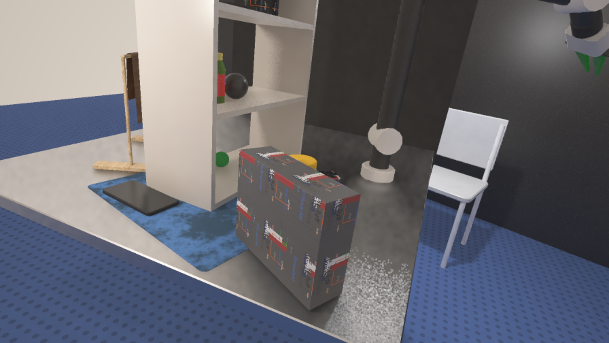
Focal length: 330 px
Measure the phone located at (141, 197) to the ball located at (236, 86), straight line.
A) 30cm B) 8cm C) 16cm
A)
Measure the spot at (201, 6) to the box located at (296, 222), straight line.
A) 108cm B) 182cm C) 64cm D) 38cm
D)
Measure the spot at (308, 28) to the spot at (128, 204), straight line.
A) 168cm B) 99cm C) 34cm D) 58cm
D)
